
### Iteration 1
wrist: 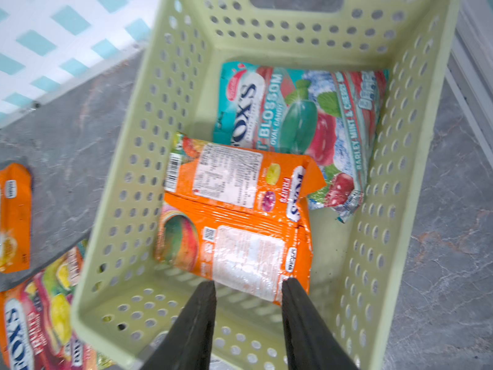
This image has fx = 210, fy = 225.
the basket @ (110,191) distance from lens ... 17.0 centimetres
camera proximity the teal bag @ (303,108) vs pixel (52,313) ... The teal bag @ (303,108)
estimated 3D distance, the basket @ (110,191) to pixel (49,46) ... 27.7 centimetres

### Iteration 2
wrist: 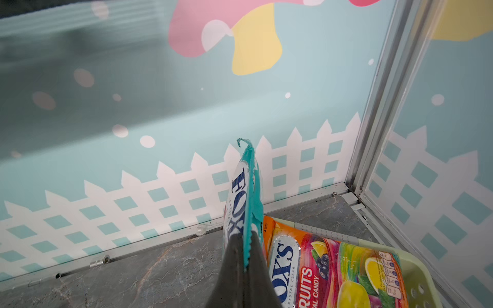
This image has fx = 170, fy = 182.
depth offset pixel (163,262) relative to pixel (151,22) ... 12.2 centimetres
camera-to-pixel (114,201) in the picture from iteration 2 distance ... 31.7 centimetres
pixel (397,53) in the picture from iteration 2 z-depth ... 25.6 centimetres
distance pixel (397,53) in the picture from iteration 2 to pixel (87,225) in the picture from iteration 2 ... 60.1 centimetres
